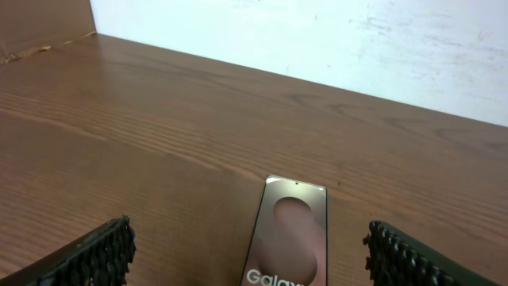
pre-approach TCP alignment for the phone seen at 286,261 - Right: 3.1 centimetres, down: 13.9 centimetres.
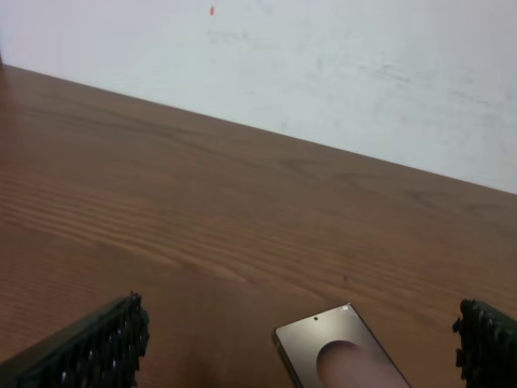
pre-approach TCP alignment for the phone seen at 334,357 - Right: 1.9 centimetres, down: 15.4 centimetres.
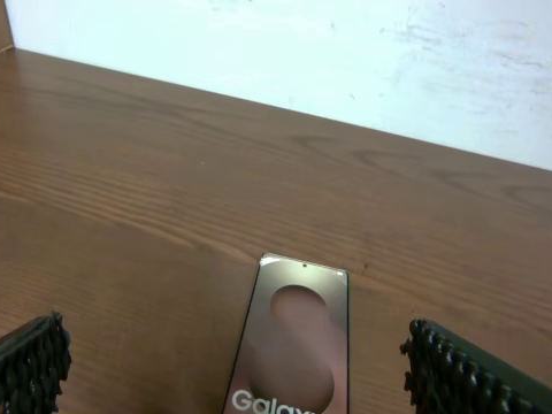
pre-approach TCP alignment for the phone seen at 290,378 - Right: 3.1 centimetres, down: 13.9 centimetres.
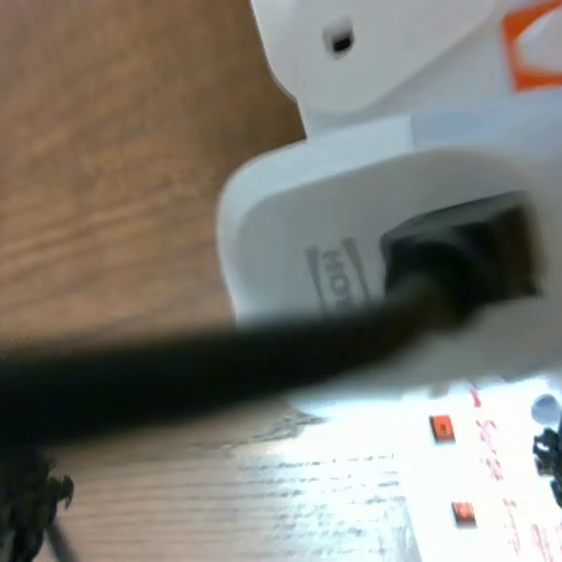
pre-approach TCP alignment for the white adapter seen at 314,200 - Right: 0.6 centimetres, up: 4.8 centimetres.
